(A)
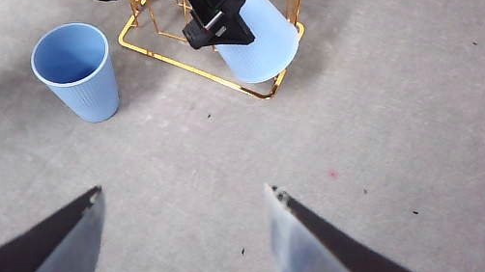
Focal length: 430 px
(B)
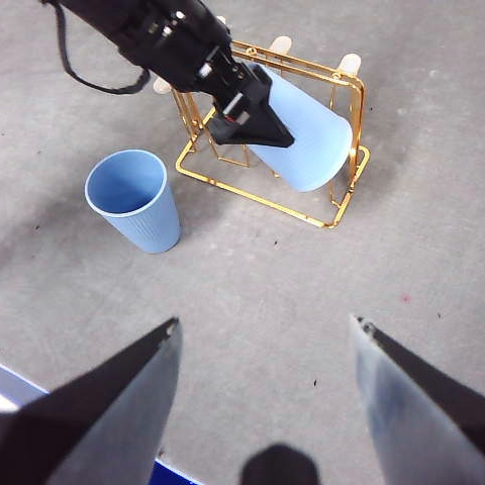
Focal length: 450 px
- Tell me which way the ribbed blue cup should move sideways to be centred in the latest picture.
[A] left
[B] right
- [B] right
